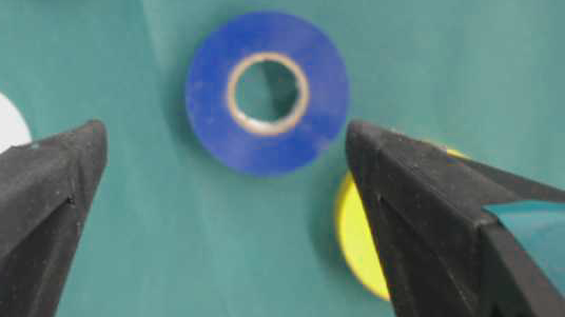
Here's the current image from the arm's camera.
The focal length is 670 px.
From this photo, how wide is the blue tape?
~75 mm
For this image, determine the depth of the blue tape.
~308 mm
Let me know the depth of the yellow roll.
~311 mm
